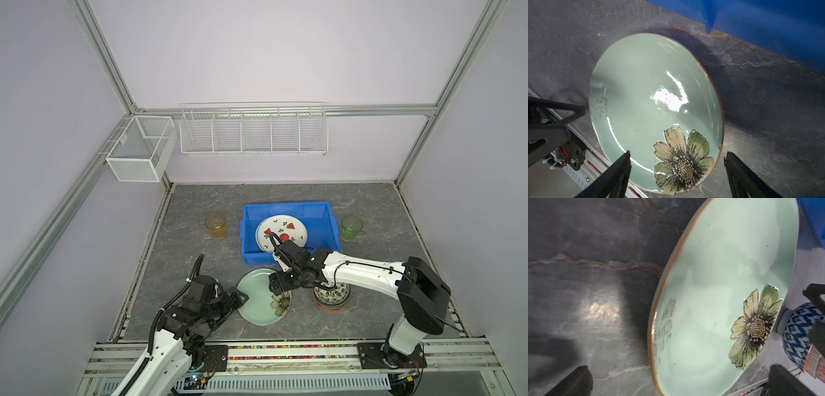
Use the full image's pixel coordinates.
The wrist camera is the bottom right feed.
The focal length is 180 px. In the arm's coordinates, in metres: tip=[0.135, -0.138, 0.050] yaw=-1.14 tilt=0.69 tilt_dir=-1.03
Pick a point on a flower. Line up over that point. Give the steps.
Flower: pixel (757, 329)
Going straight down, the gripper lands at: (654, 357)
Gap right in the image ≈ 0.146 m
Gap up in the image ≈ -0.057 m (measured parallel to the ground, though from here the point appears above the landing spot)
Image right, in the arm's axes = (cos(yaw), sin(yaw)) = (cos(-1.14), sin(-1.14)) = (0.418, -0.909)
Image up, in the arm's axes = (-sin(yaw), cos(yaw)) = (0.909, 0.418)
Move = gap right * image right + gap up * image up = 0.146 * (0.418, -0.909) + (-0.057) * (0.909, 0.418) = (0.009, -0.157) m
Target = tip + move = (0.135, -0.138) + (0.009, -0.157) = (0.144, -0.295) m
Length of the move = sqrt(0.009^2 + (-0.157)^2) = 0.157 m
Lined up already (within 0.02 m)? 0.157 >= 0.02, so no
